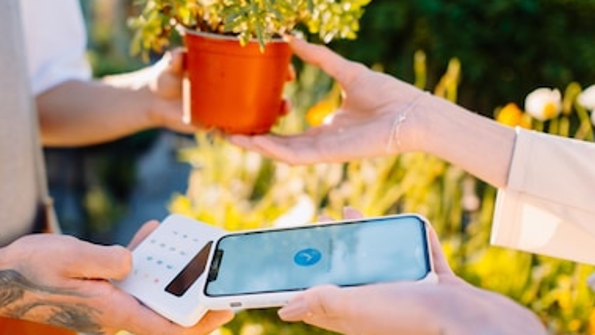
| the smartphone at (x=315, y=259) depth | 73 centimetres |
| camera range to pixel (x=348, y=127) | 89 centimetres |
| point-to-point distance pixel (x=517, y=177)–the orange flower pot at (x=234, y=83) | 23 centimetres |
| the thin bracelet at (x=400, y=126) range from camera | 85 centimetres |
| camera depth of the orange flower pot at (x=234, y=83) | 86 centimetres |
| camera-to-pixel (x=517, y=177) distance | 79 centimetres |
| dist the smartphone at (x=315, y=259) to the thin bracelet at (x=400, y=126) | 17 centimetres |
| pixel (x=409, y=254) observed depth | 70 centimetres |
